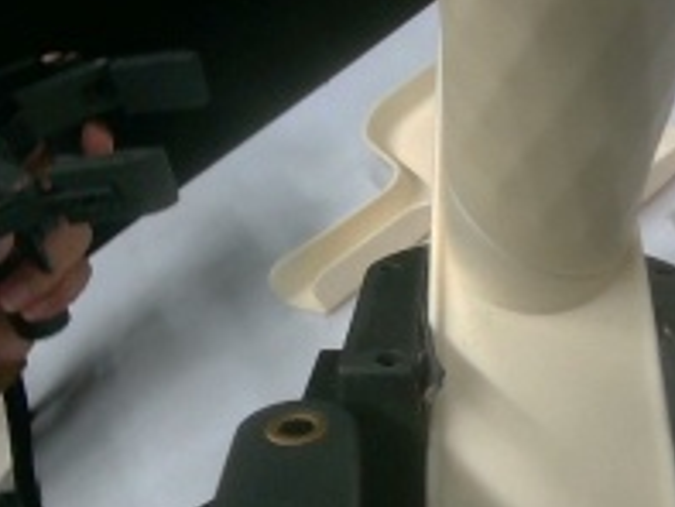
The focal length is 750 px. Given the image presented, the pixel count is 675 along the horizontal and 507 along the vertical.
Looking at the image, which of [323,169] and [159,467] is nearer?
[159,467]

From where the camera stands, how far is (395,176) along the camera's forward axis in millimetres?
372

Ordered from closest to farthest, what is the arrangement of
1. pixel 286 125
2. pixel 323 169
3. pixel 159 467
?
pixel 159 467
pixel 323 169
pixel 286 125

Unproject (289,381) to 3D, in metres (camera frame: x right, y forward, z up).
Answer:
(-0.020, 0.338, -0.058)

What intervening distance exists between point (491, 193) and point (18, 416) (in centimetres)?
40.5

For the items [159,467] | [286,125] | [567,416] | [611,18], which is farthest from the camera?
[286,125]

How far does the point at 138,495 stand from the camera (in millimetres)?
342

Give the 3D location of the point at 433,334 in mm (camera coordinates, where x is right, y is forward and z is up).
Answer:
(12, 87, -10)

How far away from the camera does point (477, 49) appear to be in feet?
0.215

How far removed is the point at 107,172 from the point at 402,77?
0.812ft

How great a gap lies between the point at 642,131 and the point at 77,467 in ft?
1.195

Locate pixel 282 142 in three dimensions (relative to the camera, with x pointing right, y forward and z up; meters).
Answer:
(-0.033, 0.493, 0.071)

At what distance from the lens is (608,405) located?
0.079 meters

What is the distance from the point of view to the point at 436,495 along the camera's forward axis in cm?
7.6

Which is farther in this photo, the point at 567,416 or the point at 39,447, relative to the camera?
the point at 39,447

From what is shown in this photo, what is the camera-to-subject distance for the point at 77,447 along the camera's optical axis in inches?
15.34

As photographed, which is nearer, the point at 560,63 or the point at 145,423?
the point at 560,63

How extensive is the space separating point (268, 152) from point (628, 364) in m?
0.425

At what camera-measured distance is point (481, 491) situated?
0.075 meters

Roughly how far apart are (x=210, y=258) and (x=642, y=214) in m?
0.245

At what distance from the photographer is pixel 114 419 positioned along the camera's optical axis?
1.272ft

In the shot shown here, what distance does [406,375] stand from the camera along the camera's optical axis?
0.077 meters
